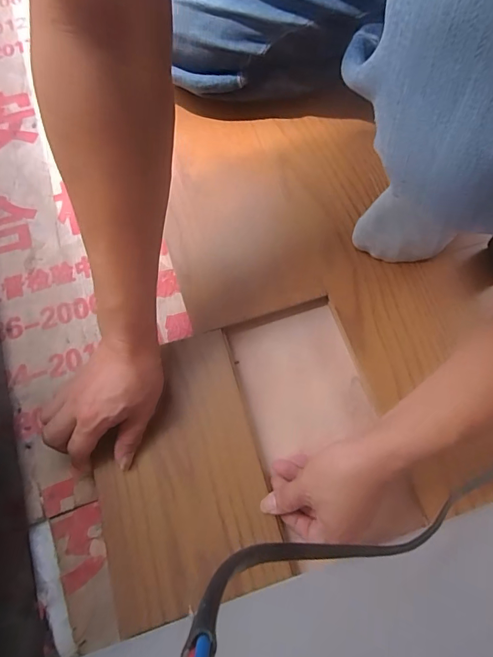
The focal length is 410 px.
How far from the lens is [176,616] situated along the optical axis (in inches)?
14.68

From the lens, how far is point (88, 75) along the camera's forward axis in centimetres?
28.7

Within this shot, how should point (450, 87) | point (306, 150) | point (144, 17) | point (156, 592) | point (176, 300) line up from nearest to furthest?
point (450, 87) → point (144, 17) → point (156, 592) → point (176, 300) → point (306, 150)

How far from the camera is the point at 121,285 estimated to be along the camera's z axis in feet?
1.167

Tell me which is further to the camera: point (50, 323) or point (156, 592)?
point (50, 323)

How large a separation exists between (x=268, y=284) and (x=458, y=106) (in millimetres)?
350

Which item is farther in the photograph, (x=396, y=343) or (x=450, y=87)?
(x=396, y=343)

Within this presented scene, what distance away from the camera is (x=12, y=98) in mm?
621

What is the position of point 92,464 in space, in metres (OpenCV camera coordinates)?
(-0.157, 0.139, 0.418)

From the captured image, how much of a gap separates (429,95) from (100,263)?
276mm

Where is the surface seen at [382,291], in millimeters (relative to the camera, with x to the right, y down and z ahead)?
(165, -45, 493)

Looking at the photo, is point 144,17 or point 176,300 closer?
point 144,17

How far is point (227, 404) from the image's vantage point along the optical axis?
44.5 centimetres

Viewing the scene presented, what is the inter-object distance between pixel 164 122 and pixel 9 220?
32.2cm

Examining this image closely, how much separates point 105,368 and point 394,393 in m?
0.305

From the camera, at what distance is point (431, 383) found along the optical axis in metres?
0.339

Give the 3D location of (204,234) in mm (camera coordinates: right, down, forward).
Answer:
(-53, -119, 519)

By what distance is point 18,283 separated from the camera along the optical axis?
513 mm

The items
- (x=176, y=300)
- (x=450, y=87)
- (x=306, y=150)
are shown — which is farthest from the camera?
(x=306, y=150)

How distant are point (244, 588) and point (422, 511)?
0.194 meters

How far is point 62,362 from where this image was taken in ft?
1.568

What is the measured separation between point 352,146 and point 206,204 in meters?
0.222

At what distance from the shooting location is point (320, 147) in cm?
56.7
